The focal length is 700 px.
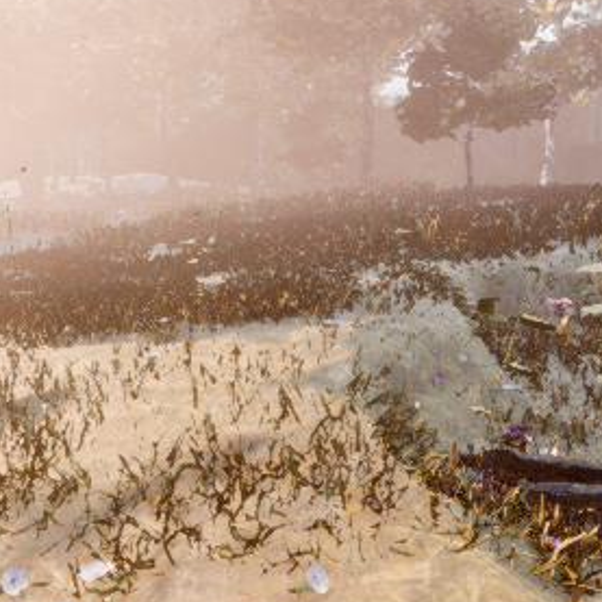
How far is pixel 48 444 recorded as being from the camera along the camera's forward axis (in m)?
6.38

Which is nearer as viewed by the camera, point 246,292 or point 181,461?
point 181,461

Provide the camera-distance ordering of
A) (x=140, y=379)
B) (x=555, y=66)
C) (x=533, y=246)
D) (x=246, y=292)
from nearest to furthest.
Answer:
1. (x=140, y=379)
2. (x=246, y=292)
3. (x=533, y=246)
4. (x=555, y=66)

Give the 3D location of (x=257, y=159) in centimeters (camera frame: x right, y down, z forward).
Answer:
(-504, -1491, 7335)

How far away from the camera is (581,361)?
11354 mm

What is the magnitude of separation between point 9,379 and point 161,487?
4638 millimetres

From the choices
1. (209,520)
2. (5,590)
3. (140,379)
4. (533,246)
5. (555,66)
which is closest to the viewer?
(5,590)

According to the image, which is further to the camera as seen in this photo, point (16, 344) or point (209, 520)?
point (16, 344)

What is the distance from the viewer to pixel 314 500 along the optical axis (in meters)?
5.91

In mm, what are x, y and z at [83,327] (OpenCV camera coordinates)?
(-3698, 447, 11270)

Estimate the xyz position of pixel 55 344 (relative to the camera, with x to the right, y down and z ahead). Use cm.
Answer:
(-381, 68, 1022)

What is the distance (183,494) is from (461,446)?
3.92 m

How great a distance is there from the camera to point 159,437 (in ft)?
22.4

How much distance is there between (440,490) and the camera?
6207 mm

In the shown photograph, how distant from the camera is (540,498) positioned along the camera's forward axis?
665cm

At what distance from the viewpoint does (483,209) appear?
27.0 meters

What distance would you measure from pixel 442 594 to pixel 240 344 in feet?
16.9

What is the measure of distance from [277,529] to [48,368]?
5.20 m

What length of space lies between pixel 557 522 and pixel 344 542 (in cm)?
175

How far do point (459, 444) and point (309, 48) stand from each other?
4323 cm

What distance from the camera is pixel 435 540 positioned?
217 inches

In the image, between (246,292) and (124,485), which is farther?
(246,292)

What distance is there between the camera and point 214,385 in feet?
26.6
